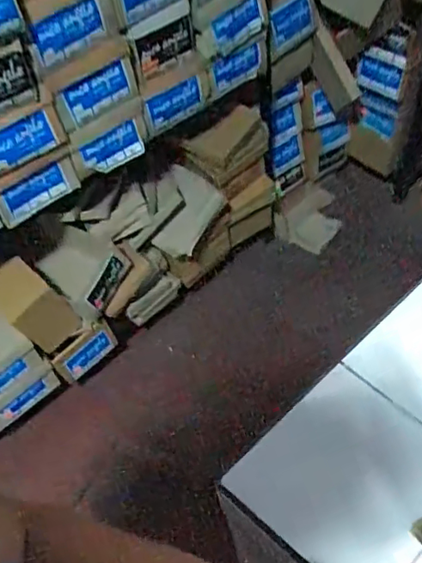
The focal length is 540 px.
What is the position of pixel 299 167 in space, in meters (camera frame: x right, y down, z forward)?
(0.298, -0.346, 1.888)

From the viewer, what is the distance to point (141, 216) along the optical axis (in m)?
1.408

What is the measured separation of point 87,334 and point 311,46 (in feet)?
3.188

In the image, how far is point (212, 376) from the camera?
185.9cm

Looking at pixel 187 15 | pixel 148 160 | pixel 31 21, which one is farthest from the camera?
pixel 148 160

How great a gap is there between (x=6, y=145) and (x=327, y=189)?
1241mm

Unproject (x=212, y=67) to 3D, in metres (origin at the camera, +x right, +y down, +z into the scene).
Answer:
(0.015, -0.431, 1.316)

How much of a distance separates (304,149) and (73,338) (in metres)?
0.968

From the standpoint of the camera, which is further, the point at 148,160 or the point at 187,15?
the point at 148,160

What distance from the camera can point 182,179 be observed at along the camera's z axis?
144.1cm

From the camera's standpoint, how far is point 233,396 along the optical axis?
1895 mm

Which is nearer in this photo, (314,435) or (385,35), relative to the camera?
(314,435)

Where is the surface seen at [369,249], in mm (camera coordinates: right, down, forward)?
(609, -110, 2105)

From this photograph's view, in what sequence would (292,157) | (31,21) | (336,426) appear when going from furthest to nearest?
(292,157) → (31,21) → (336,426)

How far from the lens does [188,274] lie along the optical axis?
62.88 inches

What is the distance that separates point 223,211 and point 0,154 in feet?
2.107

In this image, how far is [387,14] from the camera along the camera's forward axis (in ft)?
5.202

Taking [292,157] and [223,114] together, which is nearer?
[223,114]

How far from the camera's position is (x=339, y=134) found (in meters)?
1.897

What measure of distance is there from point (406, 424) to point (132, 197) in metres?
0.981

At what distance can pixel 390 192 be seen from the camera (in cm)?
206.3

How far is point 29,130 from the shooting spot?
106.1 centimetres

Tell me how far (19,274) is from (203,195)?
1.649 ft
